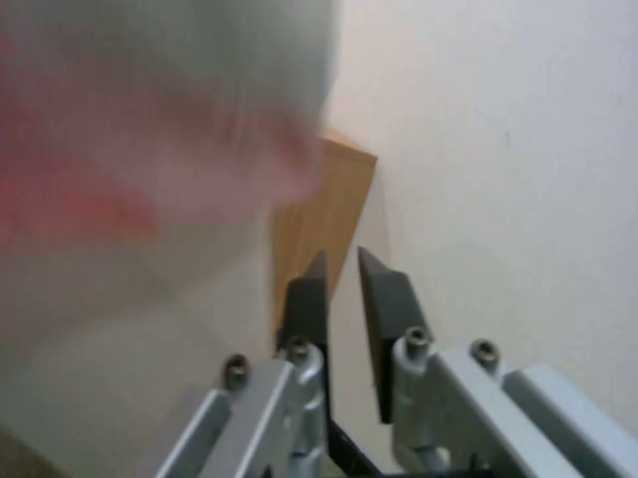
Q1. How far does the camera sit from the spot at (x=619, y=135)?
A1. 0.409m.

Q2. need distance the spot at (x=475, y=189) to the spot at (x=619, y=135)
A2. 0.173m.

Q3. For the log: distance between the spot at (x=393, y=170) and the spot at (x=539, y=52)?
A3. 0.239m.

